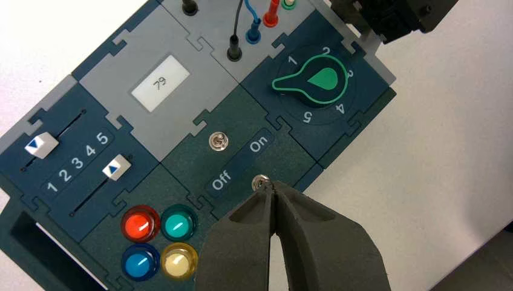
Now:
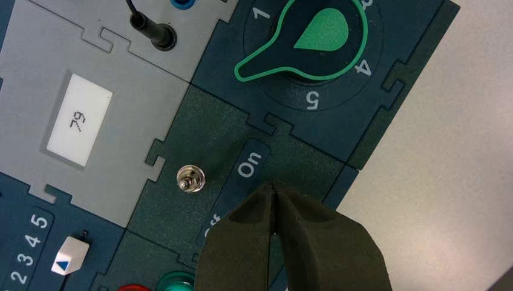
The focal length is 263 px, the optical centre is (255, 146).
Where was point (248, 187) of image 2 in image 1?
[253, 158]
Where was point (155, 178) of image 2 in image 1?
[194, 134]
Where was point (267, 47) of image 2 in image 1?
[293, 76]
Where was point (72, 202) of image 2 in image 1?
[131, 132]
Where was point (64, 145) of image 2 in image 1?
[144, 94]
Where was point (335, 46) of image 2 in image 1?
[328, 87]
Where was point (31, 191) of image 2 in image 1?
[107, 116]
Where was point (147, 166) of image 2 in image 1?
[193, 124]
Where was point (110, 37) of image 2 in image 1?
[203, 43]
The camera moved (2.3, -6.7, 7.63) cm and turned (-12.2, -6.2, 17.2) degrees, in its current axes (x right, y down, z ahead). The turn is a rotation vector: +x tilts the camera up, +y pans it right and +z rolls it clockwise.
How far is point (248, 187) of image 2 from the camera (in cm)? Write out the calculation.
In image 1: (253, 158)
Lens distortion: small
Corrected for the turn = (253, 158) rotated by (12.2, 6.2, -17.2) degrees = (277, 98)
Parallax in y = 98 - 187 = -89 px
Pixels from centre = 98 - 146 = -48 px
Depth = (focal length * move down - pixels from centre * move ahead) / parallax = (263 * (-6.7) - (-48) * 7.63) / (-89) = (-1762.1 - (-366.24)) / (-89) = -1395.86 / (-89) = 15.7 cm
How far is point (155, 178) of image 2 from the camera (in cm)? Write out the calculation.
In image 1: (194, 134)
Lens distortion: small
Corrected for the turn = (194, 134) rotated by (12.2, 6.2, -17.2) degrees = (213, 93)
Parallax in y = 93 - 178 = -85 px
Pixels from centre = 93 - 146 = -53 px
Depth = (focal length * move down - pixels from centre * move ahead) / parallax = (263 * (-6.7) - (-53) * 7.63) / (-85) = (-1762.1 - (-404.39)) / (-85) = -1357.71 / (-85) = 16.0 cm
